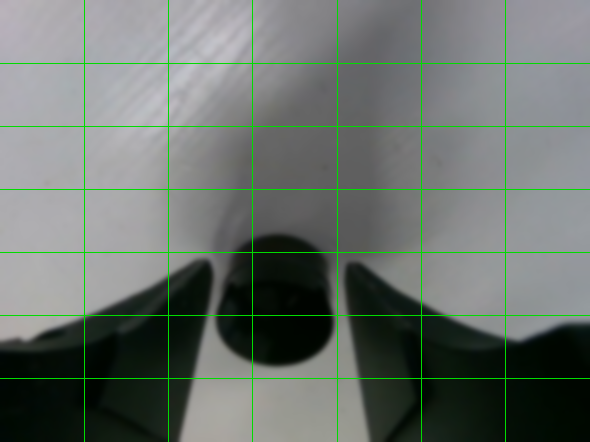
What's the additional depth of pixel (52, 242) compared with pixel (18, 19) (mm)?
Relative to the camera, pixel (52, 242) is deeper than pixel (18, 19) by 41 mm.
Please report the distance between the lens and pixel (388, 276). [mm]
Pixel (388, 276) appears at a camera distance of 160 mm.
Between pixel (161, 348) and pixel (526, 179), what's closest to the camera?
Pixel (161, 348) and pixel (526, 179) differ in depth, and the closer of them is pixel (161, 348).
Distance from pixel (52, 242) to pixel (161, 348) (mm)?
Going straight from pixel (161, 348) to pixel (52, 242) covers 95 mm.
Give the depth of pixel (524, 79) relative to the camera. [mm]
In this image, the depth of pixel (524, 79) is roughly 119 mm.
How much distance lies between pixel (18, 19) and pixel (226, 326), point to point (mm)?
The estimated distance from pixel (226, 326) to pixel (18, 19) is 120 mm.
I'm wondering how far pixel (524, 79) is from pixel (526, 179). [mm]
A string stretched from pixel (526, 179) to pixel (524, 79) would measure 38 mm.
